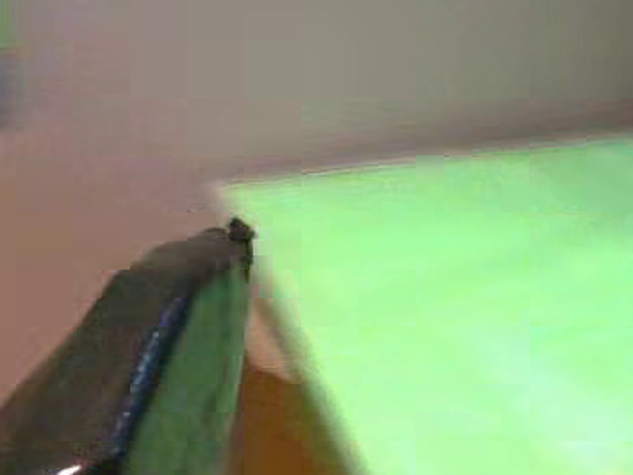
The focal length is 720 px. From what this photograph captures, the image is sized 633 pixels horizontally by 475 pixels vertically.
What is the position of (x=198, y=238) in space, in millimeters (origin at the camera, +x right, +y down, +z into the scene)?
(-15, 0, 97)

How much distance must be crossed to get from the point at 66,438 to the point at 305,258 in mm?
397

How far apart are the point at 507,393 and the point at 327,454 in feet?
0.321

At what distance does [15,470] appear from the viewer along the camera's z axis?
6.3cm

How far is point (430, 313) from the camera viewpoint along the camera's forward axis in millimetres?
423

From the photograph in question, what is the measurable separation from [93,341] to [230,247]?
2.5 centimetres

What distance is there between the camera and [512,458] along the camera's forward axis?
1.121 feet

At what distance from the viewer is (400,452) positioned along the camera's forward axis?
346 millimetres

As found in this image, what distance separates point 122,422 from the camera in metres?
0.065

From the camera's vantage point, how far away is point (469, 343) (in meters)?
0.404

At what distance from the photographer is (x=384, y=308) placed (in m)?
0.426

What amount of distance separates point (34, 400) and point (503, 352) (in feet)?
1.177

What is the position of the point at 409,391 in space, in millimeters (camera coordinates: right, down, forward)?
(49, 79, 376)

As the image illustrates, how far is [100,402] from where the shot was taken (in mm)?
66

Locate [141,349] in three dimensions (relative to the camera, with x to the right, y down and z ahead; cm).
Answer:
(-1.6, 1.0, 7.1)

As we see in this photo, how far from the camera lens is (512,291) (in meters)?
0.440
